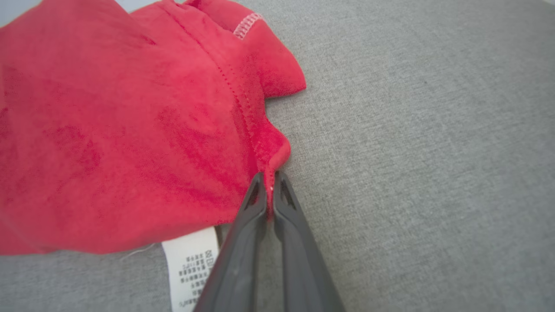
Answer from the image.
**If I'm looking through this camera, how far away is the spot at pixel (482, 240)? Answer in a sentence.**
Judging by eye, the spot at pixel (482, 240) is 77 millimeters from the camera.

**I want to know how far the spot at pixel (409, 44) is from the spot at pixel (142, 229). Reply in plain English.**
Straight-line distance, the spot at pixel (409, 44) to the spot at pixel (142, 229): 184 millimeters.

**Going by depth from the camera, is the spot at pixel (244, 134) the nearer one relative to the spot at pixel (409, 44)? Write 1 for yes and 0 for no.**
1

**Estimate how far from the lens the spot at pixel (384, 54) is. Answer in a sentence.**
The spot at pixel (384, 54) lies at roughly 129 millimeters from the camera.

